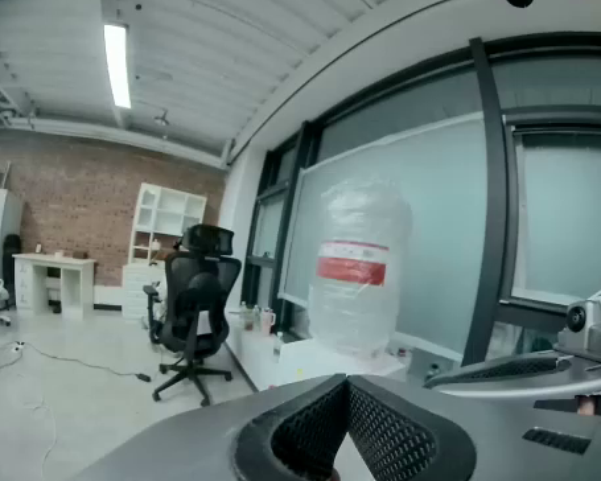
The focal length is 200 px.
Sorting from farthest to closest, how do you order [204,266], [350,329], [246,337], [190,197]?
[190,197] > [246,337] > [204,266] > [350,329]

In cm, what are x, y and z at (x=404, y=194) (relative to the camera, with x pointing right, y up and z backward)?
(55.9, 26.9, -100.5)

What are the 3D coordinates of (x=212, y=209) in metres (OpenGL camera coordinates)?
(-1.505, 0.549, -3.421)

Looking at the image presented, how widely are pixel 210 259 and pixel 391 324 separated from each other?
112.2 cm

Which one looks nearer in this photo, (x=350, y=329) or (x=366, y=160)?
(x=350, y=329)

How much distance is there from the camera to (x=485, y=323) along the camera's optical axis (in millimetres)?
479

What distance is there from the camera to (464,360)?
49.9 centimetres

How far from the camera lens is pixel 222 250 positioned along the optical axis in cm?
130.3

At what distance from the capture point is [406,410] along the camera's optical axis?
0.050 metres

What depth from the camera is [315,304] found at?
527mm

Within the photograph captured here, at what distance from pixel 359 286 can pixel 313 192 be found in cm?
144.1

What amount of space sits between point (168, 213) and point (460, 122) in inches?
139.97

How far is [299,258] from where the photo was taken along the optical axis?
1766mm

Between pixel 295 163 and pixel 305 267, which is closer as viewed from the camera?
pixel 305 267

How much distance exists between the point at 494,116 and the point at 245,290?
9.437 feet

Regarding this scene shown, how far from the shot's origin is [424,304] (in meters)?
0.779

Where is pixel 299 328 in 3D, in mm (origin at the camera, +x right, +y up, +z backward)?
(-32, -810, -1743)

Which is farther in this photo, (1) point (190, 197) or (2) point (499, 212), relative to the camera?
(1) point (190, 197)

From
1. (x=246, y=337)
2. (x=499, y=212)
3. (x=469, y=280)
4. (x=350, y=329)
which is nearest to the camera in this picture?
(x=350, y=329)

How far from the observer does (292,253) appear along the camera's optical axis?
1.877 metres

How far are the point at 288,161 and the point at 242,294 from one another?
5.950 ft

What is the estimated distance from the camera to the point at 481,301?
513 mm

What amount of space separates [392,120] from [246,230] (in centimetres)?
208.7
